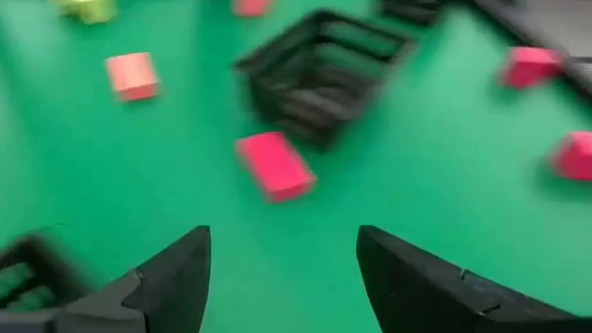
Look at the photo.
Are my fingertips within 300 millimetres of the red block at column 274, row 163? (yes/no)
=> Yes.
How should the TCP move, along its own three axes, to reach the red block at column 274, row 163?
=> 7 millimetres to the right, 29 millimetres down, 164 millimetres forward.
